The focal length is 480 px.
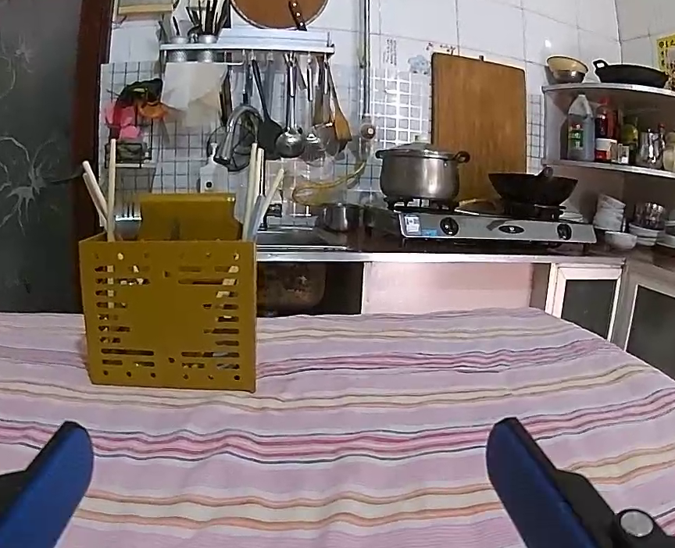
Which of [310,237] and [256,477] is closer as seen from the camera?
[256,477]

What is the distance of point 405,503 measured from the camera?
25.5cm

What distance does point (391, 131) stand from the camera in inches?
67.71

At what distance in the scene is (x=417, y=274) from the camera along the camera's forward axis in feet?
4.159

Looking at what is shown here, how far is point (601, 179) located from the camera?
75.38 inches

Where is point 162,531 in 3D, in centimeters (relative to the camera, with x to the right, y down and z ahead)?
(-8.9, 13.6, 21.3)

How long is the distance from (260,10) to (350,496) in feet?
5.519

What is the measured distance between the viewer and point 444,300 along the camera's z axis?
1.319 meters

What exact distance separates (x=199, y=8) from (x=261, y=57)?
0.960 feet

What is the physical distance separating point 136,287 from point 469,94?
170.1 cm

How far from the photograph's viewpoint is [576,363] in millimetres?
452

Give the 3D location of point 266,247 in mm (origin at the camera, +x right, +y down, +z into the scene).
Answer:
(-172, -66, 1168)

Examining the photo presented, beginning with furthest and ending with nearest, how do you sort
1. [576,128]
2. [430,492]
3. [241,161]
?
1. [576,128]
2. [241,161]
3. [430,492]

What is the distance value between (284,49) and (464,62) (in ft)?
2.344

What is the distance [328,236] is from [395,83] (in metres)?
0.707

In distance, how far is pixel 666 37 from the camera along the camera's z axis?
1593 mm

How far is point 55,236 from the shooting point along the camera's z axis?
1.558 meters

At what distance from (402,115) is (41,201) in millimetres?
1385

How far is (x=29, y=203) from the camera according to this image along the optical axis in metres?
1.513

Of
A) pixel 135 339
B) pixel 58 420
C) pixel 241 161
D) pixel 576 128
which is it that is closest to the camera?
pixel 58 420

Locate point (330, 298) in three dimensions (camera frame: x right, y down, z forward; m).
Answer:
(-0.020, 0.067, 1.319)

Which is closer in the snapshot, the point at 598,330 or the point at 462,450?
the point at 462,450

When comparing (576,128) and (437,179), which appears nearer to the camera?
(437,179)
